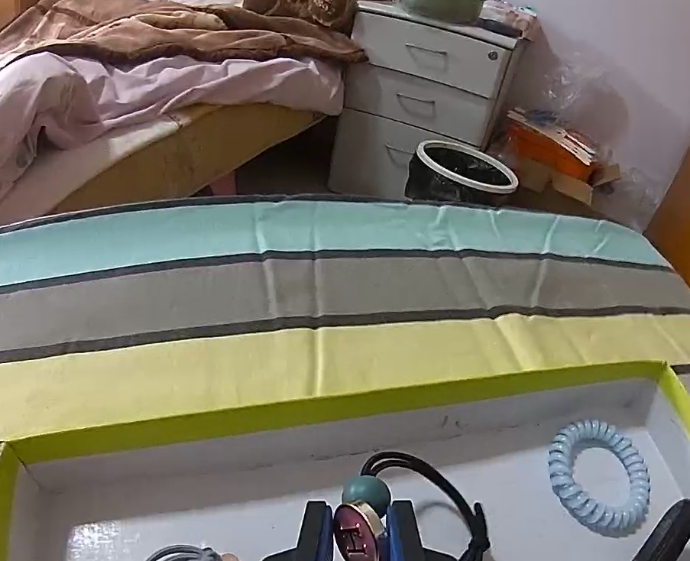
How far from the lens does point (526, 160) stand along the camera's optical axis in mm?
1303

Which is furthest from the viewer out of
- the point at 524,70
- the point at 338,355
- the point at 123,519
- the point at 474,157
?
the point at 524,70

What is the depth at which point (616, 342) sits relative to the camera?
246 millimetres

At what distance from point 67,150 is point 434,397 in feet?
2.223

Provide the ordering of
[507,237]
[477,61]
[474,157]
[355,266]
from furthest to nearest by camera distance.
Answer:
[474,157], [477,61], [507,237], [355,266]

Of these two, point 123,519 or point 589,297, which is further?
point 589,297

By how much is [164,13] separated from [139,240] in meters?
1.135

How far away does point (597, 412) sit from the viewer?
19.1 cm

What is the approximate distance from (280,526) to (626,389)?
169 mm

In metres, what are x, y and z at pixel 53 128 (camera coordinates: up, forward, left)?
(0.245, 0.562, 0.413)

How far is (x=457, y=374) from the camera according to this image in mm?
207

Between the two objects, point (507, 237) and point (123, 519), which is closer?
point (123, 519)

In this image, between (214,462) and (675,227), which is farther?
(675,227)

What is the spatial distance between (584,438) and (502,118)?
128.9 centimetres

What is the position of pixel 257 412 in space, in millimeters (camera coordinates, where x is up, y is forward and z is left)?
(-40, 141, 28)

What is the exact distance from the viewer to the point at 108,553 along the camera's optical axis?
12.0 cm

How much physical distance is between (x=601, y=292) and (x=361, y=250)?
16.4 cm

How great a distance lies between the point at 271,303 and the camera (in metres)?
0.224

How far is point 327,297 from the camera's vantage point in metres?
0.233

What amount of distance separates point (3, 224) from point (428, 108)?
0.977m

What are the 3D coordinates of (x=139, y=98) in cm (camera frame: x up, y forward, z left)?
(32.6, 70.4, 34.0)

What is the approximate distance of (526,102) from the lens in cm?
136.6

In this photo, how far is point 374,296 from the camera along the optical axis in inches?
9.43
